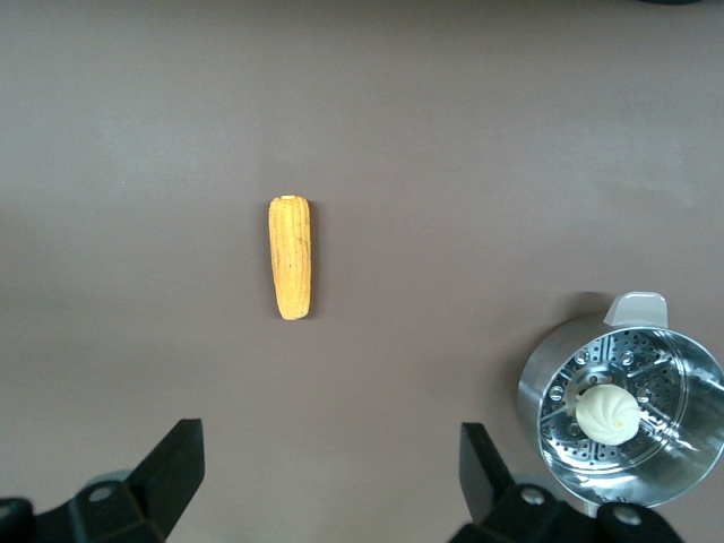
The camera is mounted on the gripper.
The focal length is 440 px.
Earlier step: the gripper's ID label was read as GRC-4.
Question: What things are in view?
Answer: Yellow corn cob, metal pot with holes inside, black gripper parts

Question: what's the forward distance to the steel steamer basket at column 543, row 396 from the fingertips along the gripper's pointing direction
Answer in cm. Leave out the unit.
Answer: 34.3

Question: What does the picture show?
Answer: A yellow corn cob lies on a plain grey surface, with a shiny metal pot at the lower right and black gripper parts along the bottom edge.

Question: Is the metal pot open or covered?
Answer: The metal pot is open, with no lid on it.

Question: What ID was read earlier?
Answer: GRC-4

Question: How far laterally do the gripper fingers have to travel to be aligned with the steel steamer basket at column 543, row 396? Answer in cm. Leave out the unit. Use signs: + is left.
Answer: -22.8

